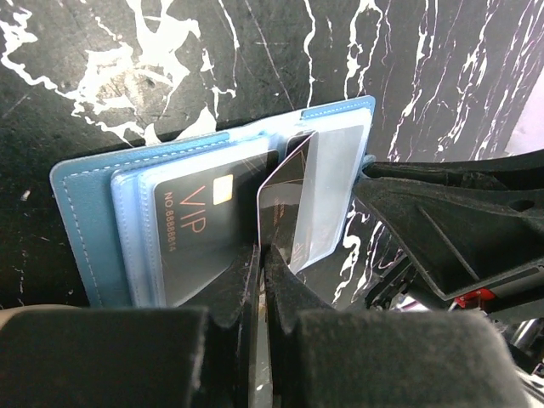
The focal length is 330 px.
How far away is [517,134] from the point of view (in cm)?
51.5

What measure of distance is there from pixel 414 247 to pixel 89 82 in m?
0.178

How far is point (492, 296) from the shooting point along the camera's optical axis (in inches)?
6.80

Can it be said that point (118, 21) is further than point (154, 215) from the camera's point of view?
No

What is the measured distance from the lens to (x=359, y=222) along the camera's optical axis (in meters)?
0.254

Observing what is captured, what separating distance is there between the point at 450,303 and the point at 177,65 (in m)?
0.390

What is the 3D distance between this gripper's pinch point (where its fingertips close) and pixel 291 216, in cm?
2.3

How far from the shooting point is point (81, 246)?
0.105 metres

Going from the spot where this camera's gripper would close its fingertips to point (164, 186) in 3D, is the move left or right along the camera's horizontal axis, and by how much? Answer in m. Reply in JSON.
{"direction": "left", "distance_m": 0.032}

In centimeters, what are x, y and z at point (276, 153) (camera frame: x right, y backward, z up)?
(0.5, -14.1, 2.2)

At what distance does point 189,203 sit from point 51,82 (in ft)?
0.177

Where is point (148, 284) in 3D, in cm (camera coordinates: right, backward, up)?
(-4.3, -12.2, -2.9)

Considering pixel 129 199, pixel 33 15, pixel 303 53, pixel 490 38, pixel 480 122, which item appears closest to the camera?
pixel 33 15

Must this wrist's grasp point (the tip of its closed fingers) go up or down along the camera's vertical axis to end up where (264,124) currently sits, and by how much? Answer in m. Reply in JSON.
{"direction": "up", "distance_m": 0.052}

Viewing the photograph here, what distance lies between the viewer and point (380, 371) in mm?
30

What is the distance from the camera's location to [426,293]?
398 mm

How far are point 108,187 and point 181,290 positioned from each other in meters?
0.053

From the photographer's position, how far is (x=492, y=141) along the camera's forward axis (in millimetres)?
419

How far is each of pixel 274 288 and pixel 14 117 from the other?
0.079 meters

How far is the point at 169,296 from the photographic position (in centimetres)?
13.2

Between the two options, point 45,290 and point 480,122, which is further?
point 480,122

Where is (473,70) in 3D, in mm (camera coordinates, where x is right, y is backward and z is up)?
(167, -266, 110)

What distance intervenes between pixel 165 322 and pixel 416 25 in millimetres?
207

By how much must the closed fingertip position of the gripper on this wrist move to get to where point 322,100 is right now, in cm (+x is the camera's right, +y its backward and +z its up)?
(2.9, -0.8, 6.9)

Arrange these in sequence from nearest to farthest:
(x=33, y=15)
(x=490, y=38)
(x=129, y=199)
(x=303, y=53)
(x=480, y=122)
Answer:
(x=33, y=15) → (x=129, y=199) → (x=303, y=53) → (x=490, y=38) → (x=480, y=122)

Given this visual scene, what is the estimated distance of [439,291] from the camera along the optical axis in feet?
0.613
